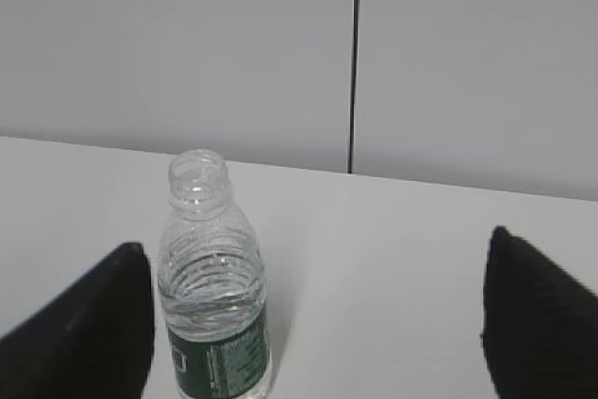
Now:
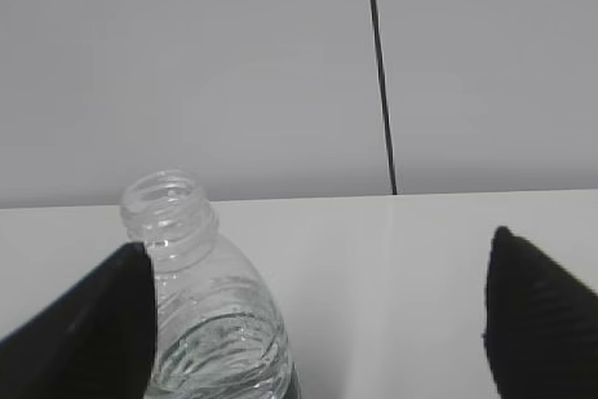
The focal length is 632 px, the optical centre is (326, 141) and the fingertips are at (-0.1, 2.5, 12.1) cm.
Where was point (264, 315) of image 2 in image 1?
[251, 259]
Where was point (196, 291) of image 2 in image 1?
[208, 234]
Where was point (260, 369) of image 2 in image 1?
[244, 295]
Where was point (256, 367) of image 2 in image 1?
[242, 293]
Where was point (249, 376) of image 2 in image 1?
[236, 298]
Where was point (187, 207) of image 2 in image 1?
[215, 179]
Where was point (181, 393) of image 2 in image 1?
[184, 302]
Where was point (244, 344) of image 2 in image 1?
[236, 276]
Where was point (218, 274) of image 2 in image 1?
[226, 226]
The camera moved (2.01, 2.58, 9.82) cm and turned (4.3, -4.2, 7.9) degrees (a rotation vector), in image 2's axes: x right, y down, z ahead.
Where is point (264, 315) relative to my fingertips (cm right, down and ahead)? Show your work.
Same point in image 1: (251, 259)
Lens distortion: small
Without the rotation = (251, 259) rotated by (-4.3, 4.2, -7.9) degrees = (317, 314)
Shift in x = 317 - 264 = 53 px
Pixels from centre = 317 - 326 = -9 px
Depth = (focal length * move right - pixels from centre * move ahead) / shift = (632 * 2.01 - (-9) * 9.82) / 53 = (1270.32 - (-88.38)) / 53 = 1358.7 / 53 = 25.6 cm
Right of the camera = (x - centre x) * depth / focal length = (264 - 326) * 25.6 / 632 = -2.5 cm
Down from the camera = (y - centre y) * depth / focal length = (315 - 141) * 25.6 / 632 = 7.0 cm
Offset = (right, down, depth) - fingertips = (-2.5, 7.0, 25.6) - (-0.1, 2.5, 12.1) = (-2.4, 4.5, 13.5) cm
Between the fingers? no
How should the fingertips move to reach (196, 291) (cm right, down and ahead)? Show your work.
Same point in image 1: (208, 234)
Lens distortion: small
Without the rotation = (208, 234) rotated by (-4.3, 4.2, -7.9) degrees = (271, 294)
Shift in x = 271 - 196 = 75 px
Pixels from centre = 271 - 326 = -55 px
Depth = (focal length * move right - pixels from centre * move ahead) / shift = (632 * 2.01 - (-55) * 9.82) / 75 = (1270.32 - (-540.1)) / 75 = 1810.42 / 75 = 24.1 cm
Right of the camera = (x - centre x) * depth / focal length = (196 - 326) * 24.1 / 632 = -5.0 cm
Down from the camera = (y - centre y) * depth / focal length = (291 - 141) * 24.1 / 632 = 5.7 cm
Offset = (right, down, depth) - fingertips = (-5.0, 5.7, 24.1) - (-0.1, 2.5, 12.1) = (-4.9, 3.2, 12.0) cm
Between the fingers? no
